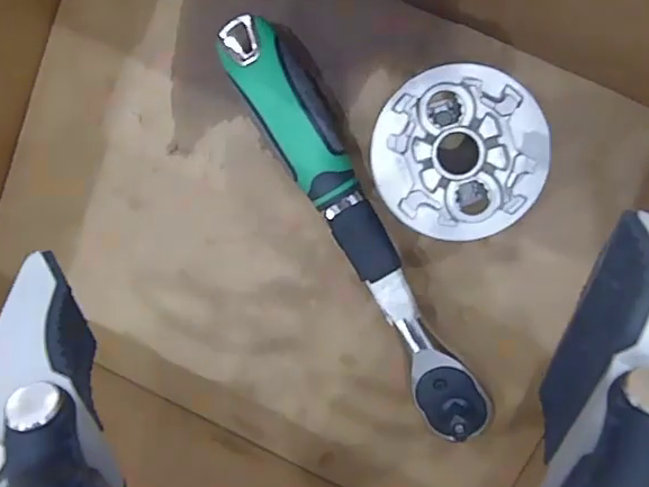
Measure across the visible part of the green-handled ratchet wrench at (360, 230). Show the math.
Physical size ≈ 19.9 cm
Edge pixels: (239, 16), (476, 434)
Apparent size = √((476 - 239)² + (434 - 16)²) = 481 px
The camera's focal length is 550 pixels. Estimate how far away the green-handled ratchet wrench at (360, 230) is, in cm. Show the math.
Depth = focal length × physical size / apparent size = 550 × 19.9 / 481 = 22.8 cm
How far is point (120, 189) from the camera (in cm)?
25.8
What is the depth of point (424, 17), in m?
0.23
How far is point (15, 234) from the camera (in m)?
0.27
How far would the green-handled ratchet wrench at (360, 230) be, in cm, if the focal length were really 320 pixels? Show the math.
Depth = focal length × physical size / apparent size = 320 × 19.9 / 481 = 13.2 cm
